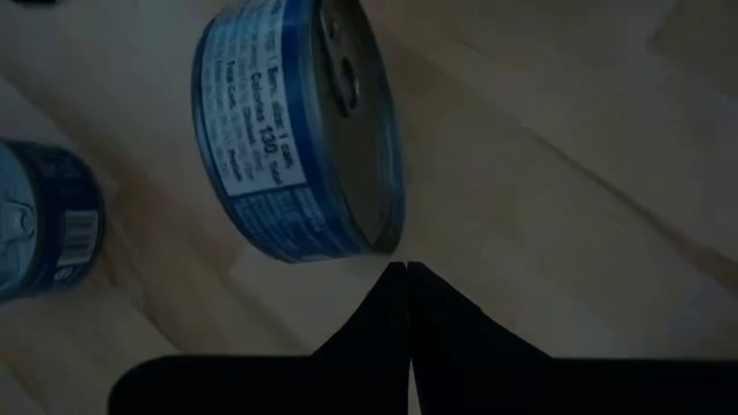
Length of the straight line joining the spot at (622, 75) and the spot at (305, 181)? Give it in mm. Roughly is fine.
about 130 millimetres
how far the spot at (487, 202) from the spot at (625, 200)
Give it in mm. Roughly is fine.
about 50 millimetres
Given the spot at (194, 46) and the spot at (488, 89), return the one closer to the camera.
the spot at (488, 89)
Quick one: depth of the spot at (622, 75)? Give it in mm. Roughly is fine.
about 139 millimetres
